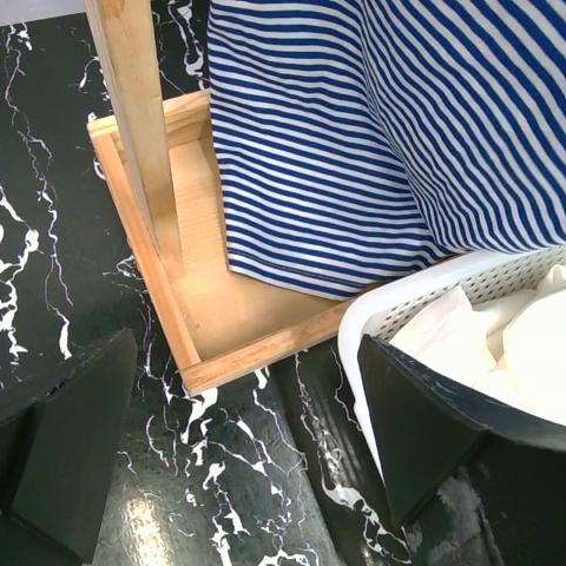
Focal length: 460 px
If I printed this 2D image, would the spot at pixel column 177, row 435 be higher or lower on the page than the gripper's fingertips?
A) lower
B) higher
A
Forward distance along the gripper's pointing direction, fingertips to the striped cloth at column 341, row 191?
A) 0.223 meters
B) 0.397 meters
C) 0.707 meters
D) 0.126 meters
A
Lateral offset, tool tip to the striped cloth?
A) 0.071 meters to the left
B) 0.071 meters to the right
B
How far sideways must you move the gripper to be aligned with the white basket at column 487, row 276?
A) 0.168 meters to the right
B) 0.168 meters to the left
A
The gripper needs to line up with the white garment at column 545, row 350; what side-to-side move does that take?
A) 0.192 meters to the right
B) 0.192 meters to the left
A
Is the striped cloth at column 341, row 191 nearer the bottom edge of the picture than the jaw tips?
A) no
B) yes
A
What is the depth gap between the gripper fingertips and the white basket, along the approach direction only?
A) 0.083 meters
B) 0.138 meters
B
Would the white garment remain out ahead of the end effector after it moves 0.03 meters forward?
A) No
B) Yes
B
